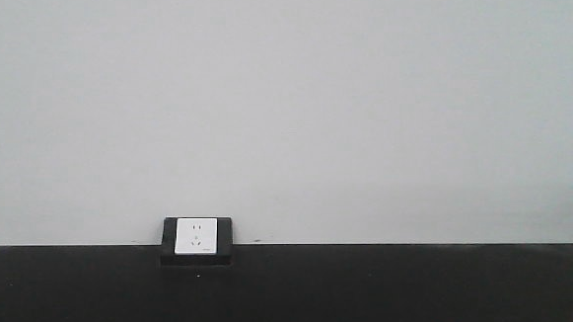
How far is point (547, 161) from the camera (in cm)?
102.7
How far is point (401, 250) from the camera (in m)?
1.094
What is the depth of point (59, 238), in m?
1.094
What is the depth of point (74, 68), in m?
0.937
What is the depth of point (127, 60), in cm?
93.2
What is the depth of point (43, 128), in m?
0.989
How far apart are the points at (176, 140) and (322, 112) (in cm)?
30.4
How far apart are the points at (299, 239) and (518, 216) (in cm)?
49.1
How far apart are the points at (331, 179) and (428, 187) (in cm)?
21.3
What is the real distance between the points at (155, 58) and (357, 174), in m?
0.469
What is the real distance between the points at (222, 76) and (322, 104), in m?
0.206
